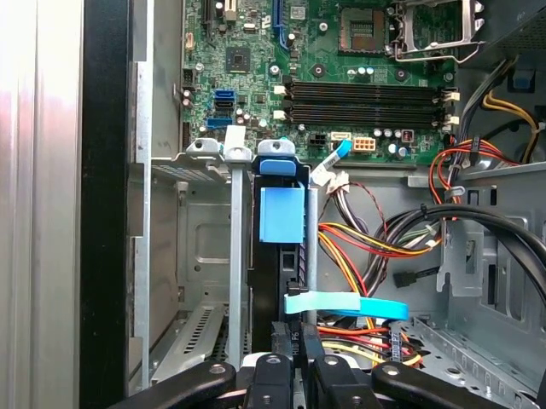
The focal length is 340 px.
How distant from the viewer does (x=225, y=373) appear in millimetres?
100

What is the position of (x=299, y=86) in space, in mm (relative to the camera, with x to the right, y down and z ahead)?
(23, -109, 300)

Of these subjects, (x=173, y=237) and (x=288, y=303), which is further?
(x=173, y=237)

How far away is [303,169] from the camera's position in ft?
0.560

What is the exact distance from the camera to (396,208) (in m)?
0.322

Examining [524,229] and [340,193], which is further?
[340,193]

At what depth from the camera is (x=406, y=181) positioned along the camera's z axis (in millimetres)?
321

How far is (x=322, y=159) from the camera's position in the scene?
0.308 m

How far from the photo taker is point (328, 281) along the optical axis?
0.319 metres

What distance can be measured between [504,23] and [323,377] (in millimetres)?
301

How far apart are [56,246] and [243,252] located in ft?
0.779

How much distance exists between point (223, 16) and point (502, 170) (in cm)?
26.0

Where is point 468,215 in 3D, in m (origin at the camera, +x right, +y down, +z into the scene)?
(0.145, 0.004, 0.247)

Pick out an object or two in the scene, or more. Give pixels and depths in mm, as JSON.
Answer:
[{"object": "disk", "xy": [280, 256], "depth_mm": 164}]

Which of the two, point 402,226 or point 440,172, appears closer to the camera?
point 402,226

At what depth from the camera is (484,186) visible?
268 millimetres

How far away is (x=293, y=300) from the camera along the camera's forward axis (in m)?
0.150

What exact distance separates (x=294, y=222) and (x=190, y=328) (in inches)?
5.54
